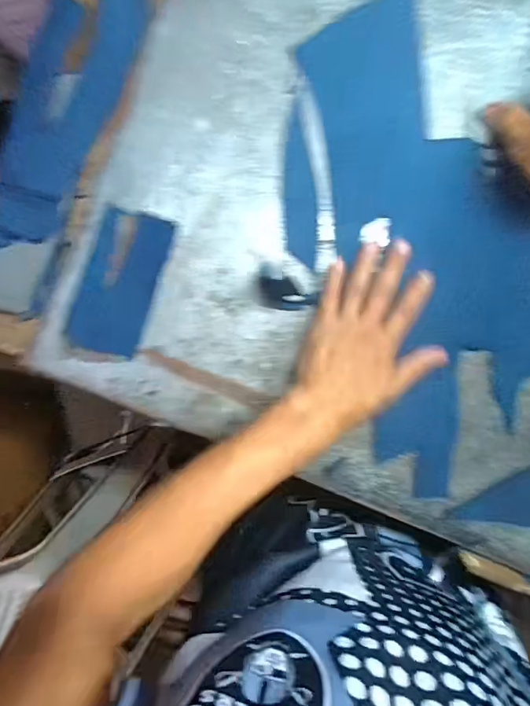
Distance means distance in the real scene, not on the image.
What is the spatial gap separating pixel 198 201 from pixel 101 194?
0.09 metres

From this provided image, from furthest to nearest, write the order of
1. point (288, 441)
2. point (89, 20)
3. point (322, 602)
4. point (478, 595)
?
point (478, 595)
point (89, 20)
point (288, 441)
point (322, 602)

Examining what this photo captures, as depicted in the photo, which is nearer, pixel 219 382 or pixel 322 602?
pixel 322 602

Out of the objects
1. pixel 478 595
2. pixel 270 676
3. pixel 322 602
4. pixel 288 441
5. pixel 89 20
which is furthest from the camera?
pixel 478 595

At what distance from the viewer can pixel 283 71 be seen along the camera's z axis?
1.352ft

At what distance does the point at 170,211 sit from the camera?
0.43 meters

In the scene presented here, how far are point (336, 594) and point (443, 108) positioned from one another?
40.4cm

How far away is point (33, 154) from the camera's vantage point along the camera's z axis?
0.41m

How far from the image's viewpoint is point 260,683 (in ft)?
0.74

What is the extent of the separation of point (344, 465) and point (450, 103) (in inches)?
13.37

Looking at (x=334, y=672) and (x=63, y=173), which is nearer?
(x=334, y=672)

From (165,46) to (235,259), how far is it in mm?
198

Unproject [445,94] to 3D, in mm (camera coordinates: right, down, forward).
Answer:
(157, -225, 400)

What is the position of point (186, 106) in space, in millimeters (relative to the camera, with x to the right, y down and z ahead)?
(-72, -225, 419)

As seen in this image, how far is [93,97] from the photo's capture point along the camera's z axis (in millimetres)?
415

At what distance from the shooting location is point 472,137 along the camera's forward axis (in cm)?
40.6

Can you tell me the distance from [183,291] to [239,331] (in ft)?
0.21

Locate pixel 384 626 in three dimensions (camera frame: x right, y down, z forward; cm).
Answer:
(7.3, 16.5, 27.7)

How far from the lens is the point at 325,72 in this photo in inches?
16.21

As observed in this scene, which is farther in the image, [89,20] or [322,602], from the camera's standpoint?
[89,20]

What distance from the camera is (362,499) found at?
17.14 inches

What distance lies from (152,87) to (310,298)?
0.787 ft

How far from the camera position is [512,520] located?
1.410 feet
